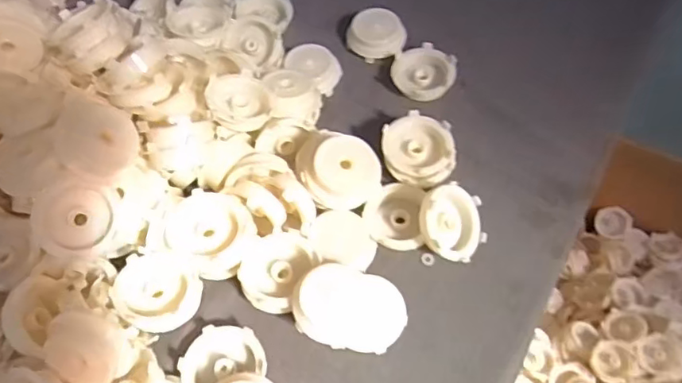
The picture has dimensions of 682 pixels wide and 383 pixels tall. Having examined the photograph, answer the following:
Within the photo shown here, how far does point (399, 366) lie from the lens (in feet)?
1.252

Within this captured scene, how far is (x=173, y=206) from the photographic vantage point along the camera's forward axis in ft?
1.294

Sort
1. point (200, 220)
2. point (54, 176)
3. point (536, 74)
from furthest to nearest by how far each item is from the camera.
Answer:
1. point (536, 74)
2. point (200, 220)
3. point (54, 176)

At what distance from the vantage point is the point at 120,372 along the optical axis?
0.345 m

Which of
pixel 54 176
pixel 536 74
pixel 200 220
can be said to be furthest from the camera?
pixel 536 74

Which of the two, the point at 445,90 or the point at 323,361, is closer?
the point at 323,361

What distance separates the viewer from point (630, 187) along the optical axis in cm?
94.4

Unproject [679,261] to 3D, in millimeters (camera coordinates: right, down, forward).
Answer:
(548, 113, 909)

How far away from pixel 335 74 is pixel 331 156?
133 millimetres

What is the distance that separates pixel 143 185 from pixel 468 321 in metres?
0.247

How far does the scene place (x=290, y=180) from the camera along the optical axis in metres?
0.411

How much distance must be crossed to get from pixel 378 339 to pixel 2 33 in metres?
0.336

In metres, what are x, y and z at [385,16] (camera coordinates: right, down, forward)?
(0.042, -0.163, 0.522)

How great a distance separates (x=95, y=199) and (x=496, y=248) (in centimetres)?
28.4

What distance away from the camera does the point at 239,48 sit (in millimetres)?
501

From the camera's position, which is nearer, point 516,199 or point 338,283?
point 338,283

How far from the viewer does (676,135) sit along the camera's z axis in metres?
0.973

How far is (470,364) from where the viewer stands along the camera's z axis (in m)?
0.379

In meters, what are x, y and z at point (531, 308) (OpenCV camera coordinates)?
(0.134, 0.083, 0.396)

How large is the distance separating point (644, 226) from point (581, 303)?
21.7 centimetres

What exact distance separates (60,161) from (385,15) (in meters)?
0.310

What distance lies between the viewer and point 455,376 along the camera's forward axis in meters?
0.376

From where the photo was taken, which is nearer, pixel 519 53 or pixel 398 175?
pixel 398 175
